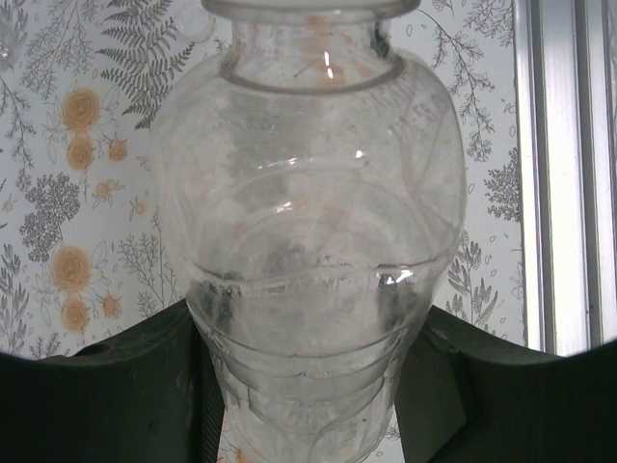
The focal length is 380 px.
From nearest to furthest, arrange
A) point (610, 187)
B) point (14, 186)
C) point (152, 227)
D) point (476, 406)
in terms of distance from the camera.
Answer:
point (476, 406) → point (610, 187) → point (152, 227) → point (14, 186)

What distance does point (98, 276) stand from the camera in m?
0.336

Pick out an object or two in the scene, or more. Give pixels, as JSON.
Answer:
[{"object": "clear bottle", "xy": [318, 222]}]

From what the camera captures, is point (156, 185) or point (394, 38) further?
point (156, 185)

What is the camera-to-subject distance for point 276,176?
238 mm

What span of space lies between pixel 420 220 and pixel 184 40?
10.04 inches

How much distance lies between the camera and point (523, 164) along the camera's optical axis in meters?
0.275

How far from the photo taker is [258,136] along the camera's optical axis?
0.253 metres

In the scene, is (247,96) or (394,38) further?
(394,38)

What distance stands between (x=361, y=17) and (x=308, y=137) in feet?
0.393

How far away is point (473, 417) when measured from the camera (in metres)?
0.061

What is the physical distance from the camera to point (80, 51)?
35.0cm

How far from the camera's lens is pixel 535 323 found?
269mm

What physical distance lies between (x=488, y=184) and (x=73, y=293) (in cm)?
36.2

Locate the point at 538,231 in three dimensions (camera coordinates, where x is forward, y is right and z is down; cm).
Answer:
(27.1, 16.9, -0.1)

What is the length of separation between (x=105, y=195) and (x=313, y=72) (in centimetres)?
21.3

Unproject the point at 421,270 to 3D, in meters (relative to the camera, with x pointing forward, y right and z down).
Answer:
(0.276, 0.085, 0.028)

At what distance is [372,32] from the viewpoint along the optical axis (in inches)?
11.59
